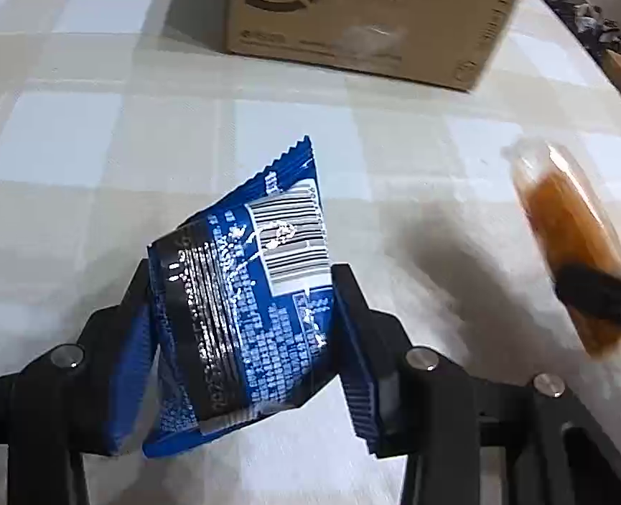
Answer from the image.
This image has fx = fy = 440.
Q: The brown SF cardboard box at (365, 3) — depth in cm? Number only.
A: 28.9
Q: The checked table at (85, 110) — depth in cm? Number only.
A: 25.9
Q: The blue snack packet at (243, 290) — depth in cm? Number only.
A: 10.3
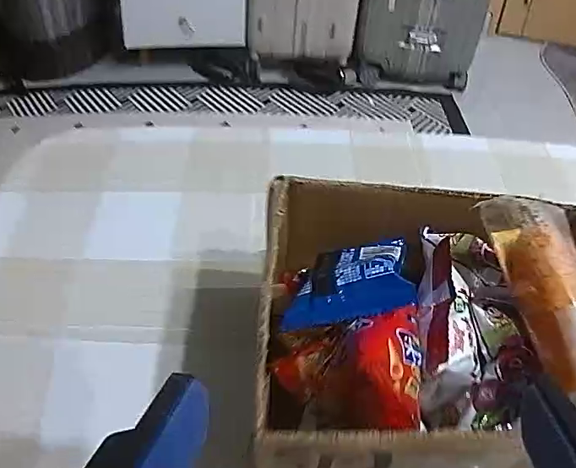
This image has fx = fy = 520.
Q: The blue packet at (353, 280) — depth in cm? Number only.
A: 29.5
Q: The point at (362, 117) — depth in cm? Number only.
A: 160.5
Q: The long orange pack at (556, 296) — depth in cm? Number only.
A: 25.8
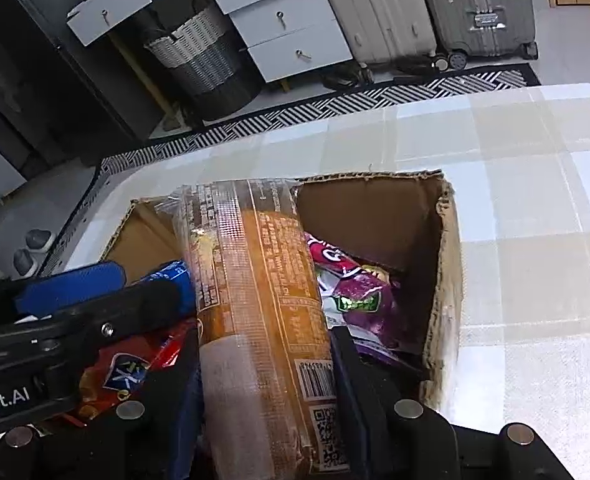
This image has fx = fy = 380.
Q: The box at (444, 278) — depth in cm? Number only.
A: 12.2
Q: The purple bag at (349, 300) — depth in cm? Number only.
A: 17.2
Q: The point at (4, 46) — depth in cm? Number only.
A: 145.3
